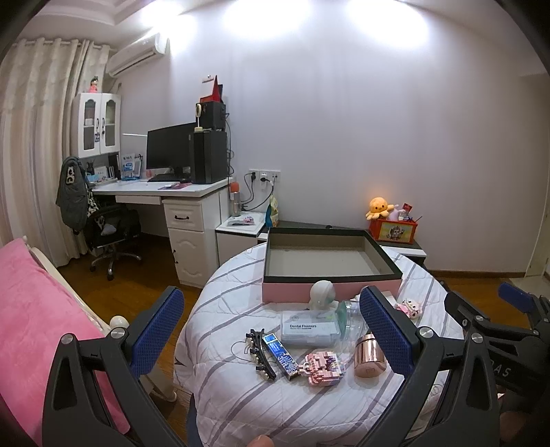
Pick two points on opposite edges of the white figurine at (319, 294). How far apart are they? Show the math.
Actual size ~ 4.3 cm
Edges: (309, 294), (335, 296)
Size in pixels = sqrt((335 - 309)**2 + (296 - 294)**2) = 26 px
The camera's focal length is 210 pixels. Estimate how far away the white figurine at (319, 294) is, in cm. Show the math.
Distance = focal length * actual size / size in pixels = 210 * 4.3 / 26 = 34.7 cm
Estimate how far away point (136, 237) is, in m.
1.621
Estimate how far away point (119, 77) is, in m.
1.556
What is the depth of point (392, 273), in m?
0.394
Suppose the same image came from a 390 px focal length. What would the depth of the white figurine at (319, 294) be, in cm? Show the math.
Distance = focal length * actual size / size in pixels = 390 * 4.3 / 26 = 64.5 cm
